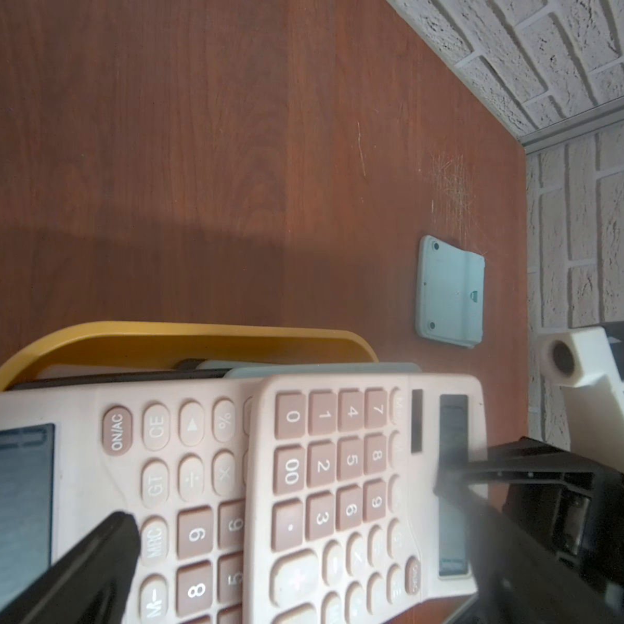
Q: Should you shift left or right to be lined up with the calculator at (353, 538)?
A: right
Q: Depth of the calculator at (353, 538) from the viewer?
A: about 6.7 inches
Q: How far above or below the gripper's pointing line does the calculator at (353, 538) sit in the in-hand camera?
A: 3.0 inches down
